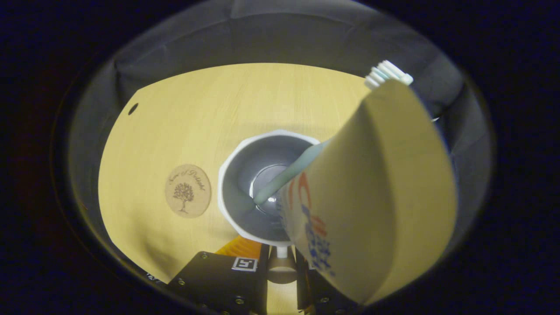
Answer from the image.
[request] Depth order question: does point (x=217, y=229) come after point (x=254, y=89) going away from the camera? Answer yes or no.
[reply] no
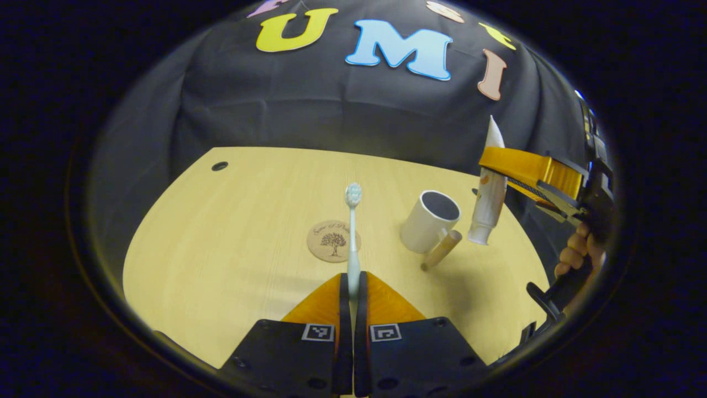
[request] Depth order question: does point (x=392, y=111) come after the pale wooden bench at (x=232, y=232) going away from the camera? Answer yes or no.
[reply] yes
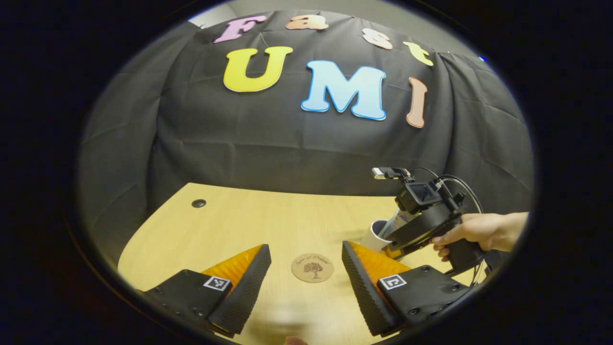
[request] Depth order question: does the coaster at (x=312, y=267) come after point (x=279, y=248) going away from the camera? Answer yes or no.
[reply] no
